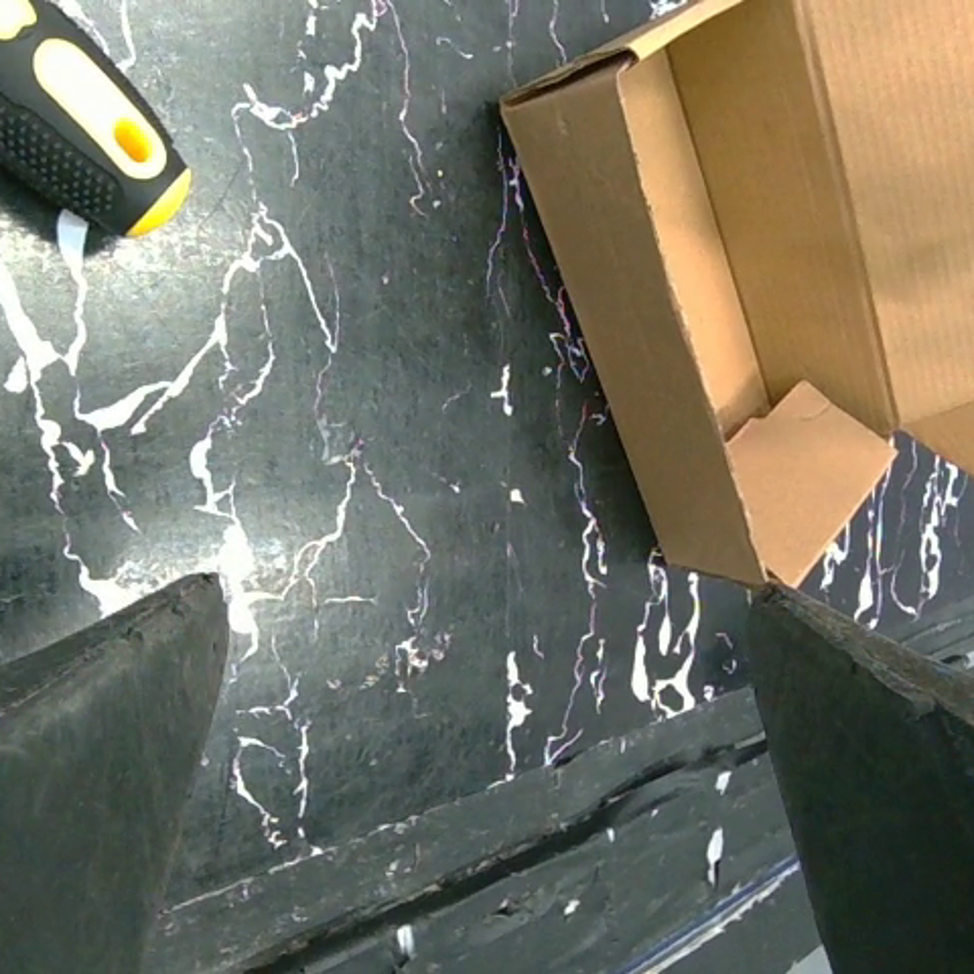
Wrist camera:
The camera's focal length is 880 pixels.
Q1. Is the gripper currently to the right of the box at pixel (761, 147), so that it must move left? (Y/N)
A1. N

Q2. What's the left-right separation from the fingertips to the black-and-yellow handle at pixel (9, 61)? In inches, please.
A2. About 3.5 in left, I think.

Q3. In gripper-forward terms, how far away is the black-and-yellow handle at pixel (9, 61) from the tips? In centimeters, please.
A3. 8.2 cm more.

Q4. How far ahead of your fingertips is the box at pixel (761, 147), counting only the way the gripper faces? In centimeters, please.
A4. About 21.8 cm.

